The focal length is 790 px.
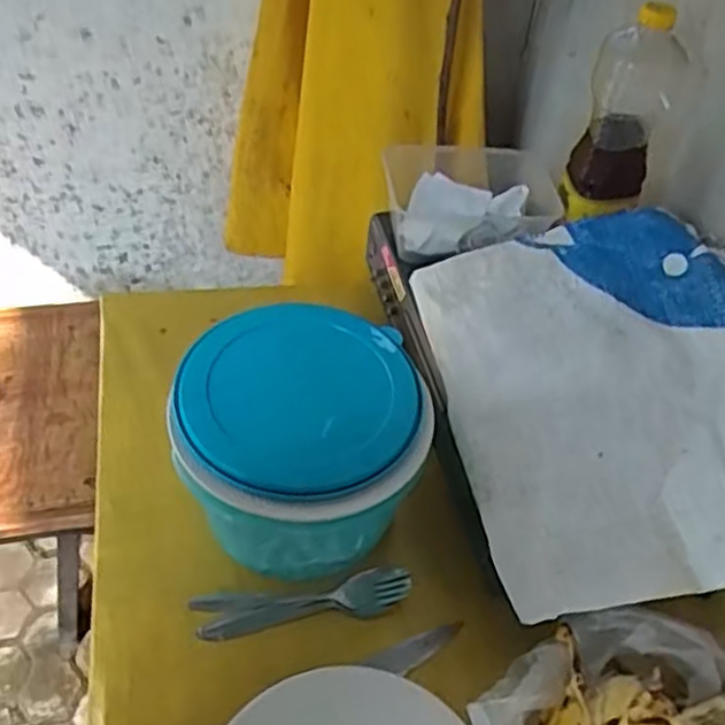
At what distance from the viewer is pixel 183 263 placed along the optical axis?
51.56 inches

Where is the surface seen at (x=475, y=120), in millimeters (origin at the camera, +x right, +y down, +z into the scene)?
(156, -335, 1088)

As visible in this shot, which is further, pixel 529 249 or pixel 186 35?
pixel 186 35

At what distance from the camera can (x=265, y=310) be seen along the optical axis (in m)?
0.68

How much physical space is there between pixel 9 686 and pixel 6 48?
98.4cm

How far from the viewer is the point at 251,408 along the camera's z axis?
2.007 feet

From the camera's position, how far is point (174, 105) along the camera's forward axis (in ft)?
3.61

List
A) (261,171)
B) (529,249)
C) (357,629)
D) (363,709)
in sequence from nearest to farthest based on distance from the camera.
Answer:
(363,709) < (357,629) < (529,249) < (261,171)

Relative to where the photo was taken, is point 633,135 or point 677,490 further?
point 633,135

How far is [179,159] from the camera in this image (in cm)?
116.9

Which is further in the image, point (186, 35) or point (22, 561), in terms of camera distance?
point (22, 561)

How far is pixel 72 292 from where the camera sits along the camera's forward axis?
131.2 centimetres

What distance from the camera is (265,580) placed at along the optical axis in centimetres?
65.7

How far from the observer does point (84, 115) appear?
1.09m

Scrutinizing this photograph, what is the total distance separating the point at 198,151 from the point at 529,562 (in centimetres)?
81.7

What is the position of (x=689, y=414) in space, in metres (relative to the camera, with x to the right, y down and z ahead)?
(0.262, 0.041, 0.628)

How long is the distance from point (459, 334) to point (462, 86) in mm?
478

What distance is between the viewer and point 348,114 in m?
1.05

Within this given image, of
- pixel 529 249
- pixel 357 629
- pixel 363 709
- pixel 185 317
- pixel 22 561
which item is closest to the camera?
pixel 363 709

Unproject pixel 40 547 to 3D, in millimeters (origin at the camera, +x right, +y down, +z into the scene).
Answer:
(-582, 334, 1450)

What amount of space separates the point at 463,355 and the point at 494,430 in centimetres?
7.9

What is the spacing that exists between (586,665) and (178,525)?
13.62 inches

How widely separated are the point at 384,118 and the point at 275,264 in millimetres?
339
